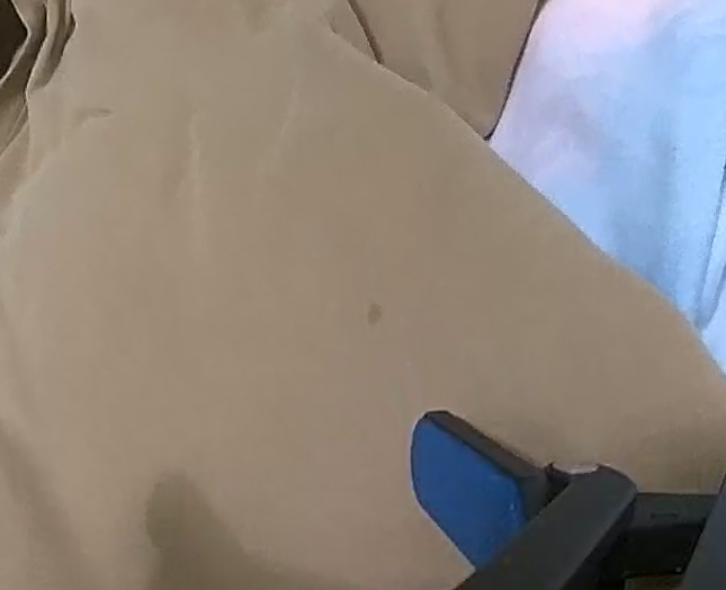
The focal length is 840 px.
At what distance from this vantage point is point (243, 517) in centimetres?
18.3

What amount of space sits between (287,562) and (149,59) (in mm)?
185

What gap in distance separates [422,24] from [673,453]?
15.1 centimetres

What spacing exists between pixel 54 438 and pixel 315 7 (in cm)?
15.0

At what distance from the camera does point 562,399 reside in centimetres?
15.5

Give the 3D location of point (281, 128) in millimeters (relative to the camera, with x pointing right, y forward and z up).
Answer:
(-22, 226, 46)

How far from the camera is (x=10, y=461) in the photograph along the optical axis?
0.720 feet

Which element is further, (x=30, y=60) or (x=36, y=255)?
(x=30, y=60)

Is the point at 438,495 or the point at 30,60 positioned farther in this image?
the point at 30,60

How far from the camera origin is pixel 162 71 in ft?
0.889

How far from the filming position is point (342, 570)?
6.62 inches

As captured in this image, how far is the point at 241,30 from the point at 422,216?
0.106 meters

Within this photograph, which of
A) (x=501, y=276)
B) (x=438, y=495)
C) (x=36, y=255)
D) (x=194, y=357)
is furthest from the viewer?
(x=36, y=255)

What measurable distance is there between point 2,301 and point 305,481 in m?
0.133

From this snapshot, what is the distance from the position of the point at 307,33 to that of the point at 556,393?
0.137m

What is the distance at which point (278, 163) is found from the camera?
221 millimetres

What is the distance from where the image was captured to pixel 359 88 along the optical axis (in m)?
0.217

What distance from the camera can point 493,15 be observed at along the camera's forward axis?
23.2cm

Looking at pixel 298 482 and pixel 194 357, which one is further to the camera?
pixel 194 357

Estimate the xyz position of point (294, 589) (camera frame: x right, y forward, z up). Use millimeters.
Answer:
(-13, 171, -63)

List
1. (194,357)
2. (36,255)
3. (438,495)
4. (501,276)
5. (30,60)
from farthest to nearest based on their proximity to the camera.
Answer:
(30,60), (36,255), (194,357), (501,276), (438,495)

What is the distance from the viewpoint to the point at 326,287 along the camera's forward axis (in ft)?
0.649

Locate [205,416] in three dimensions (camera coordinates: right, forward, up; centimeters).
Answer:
(-3.8, 20.0, -3.0)
